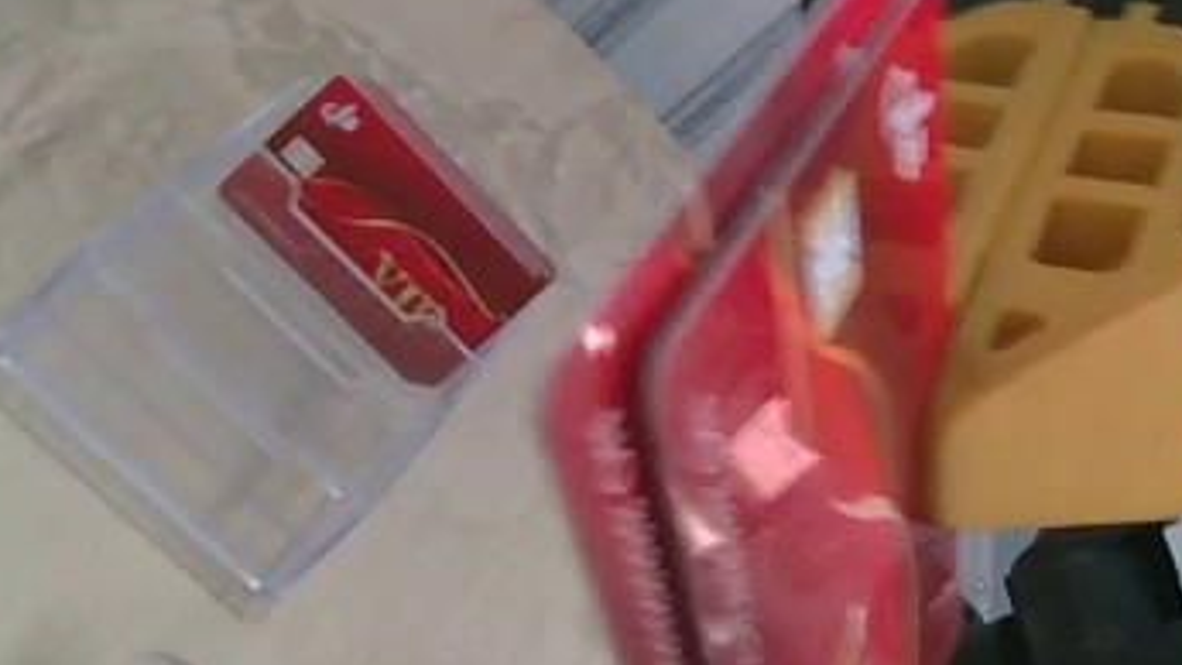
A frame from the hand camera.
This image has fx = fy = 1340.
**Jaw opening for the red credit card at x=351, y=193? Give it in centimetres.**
5.9 cm

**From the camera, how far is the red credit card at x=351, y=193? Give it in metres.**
0.412 m

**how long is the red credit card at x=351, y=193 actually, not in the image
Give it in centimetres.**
9.1 cm

